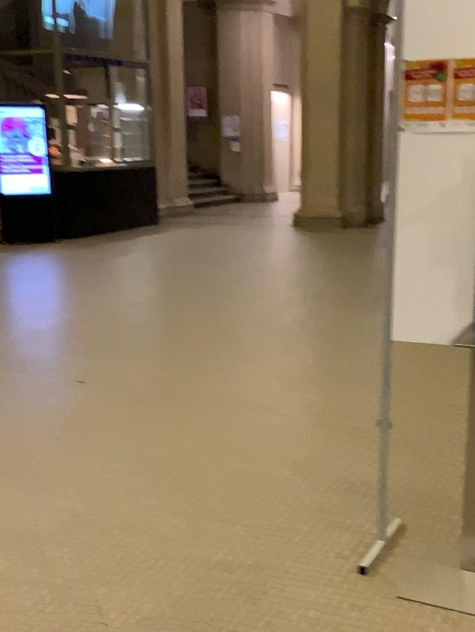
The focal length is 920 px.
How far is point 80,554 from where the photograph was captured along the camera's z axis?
309cm

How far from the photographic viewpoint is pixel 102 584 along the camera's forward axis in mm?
2878

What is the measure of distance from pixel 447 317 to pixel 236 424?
179 centimetres

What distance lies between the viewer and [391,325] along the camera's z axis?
2916 millimetres

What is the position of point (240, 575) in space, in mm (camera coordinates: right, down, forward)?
(9, 845, 2928)

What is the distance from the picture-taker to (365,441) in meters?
4.15

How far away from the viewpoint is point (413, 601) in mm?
2732

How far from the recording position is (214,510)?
3.45m

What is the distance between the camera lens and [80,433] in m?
4.34

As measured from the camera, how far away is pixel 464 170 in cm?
277

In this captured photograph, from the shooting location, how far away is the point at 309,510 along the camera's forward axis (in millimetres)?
3432

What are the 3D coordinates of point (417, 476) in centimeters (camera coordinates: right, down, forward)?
(74, 67, 374)

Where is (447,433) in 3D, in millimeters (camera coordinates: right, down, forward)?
(992, 554, 4268)
